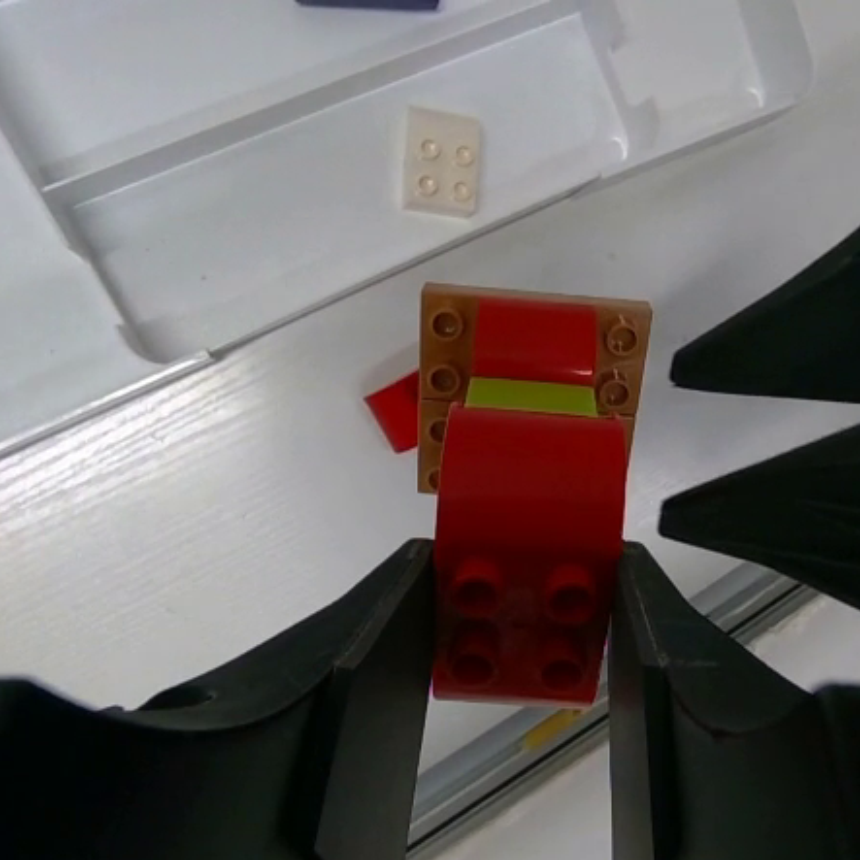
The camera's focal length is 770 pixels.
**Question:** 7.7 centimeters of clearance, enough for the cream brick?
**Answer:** yes

